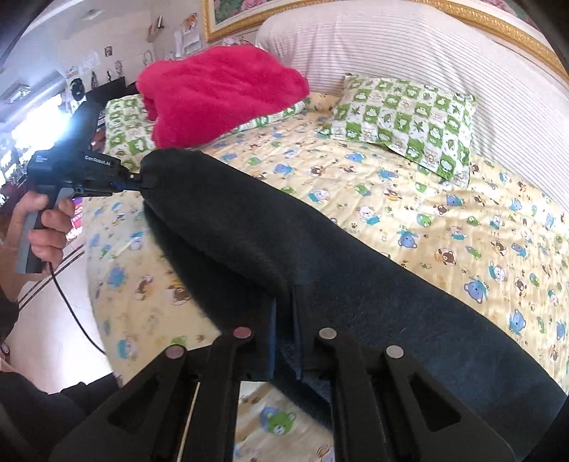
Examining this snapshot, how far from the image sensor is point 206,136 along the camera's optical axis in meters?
0.42

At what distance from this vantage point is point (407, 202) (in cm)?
28.4

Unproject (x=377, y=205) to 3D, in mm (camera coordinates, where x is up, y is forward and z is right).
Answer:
(40, 278, 129)

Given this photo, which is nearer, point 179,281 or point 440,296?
point 440,296

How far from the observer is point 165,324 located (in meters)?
0.17

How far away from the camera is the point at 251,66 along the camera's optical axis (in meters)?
0.43

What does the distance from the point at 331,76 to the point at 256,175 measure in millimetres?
415

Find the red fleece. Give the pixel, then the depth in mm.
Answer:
(221, 96), 393 mm

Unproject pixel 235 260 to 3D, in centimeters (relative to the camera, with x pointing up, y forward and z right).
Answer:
(-1.8, 14.9, -3.3)

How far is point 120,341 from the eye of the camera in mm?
148

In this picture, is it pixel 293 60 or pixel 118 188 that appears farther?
pixel 293 60

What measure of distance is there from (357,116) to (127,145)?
509 mm

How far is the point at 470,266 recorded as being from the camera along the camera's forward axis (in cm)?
18.7

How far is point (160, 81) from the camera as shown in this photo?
0.35 meters

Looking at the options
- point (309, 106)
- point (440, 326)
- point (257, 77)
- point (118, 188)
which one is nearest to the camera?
point (440, 326)

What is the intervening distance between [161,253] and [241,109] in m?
0.38

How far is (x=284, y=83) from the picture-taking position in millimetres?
477

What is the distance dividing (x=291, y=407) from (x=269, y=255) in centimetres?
11.2

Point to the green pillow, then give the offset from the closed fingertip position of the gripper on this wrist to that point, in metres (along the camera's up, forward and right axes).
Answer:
(405,124), offset (0.252, 0.211, 0.239)

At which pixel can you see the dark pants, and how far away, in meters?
[320, 263], 0.147 meters

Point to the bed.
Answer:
(409, 213)
